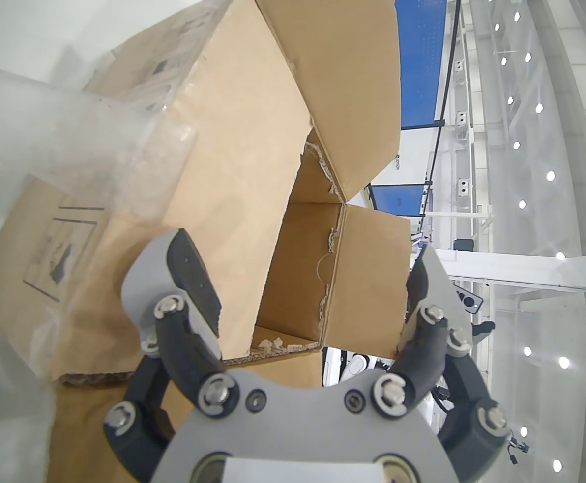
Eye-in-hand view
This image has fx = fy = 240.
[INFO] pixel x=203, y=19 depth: 5.4 in
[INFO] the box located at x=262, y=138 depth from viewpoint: 6.7 in
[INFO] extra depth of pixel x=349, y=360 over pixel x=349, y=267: 74.3 in
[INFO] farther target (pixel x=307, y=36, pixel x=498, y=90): pixel x=498, y=90
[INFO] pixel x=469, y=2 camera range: 191.9 in
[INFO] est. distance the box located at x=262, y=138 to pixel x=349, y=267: 9.9 in
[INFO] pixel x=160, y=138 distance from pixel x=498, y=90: 312.1 in
